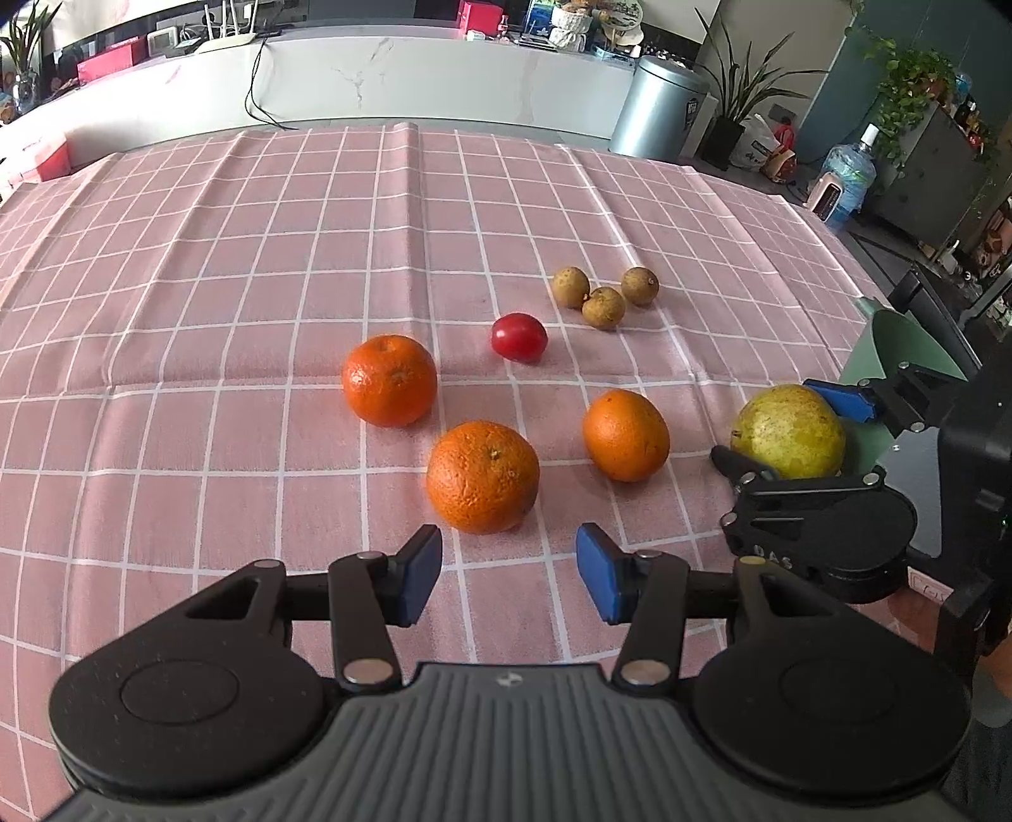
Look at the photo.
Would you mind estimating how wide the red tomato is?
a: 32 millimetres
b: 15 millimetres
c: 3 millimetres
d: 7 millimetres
a
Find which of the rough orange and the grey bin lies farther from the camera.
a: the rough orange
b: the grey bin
b
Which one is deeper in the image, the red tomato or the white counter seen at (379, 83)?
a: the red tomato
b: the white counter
b
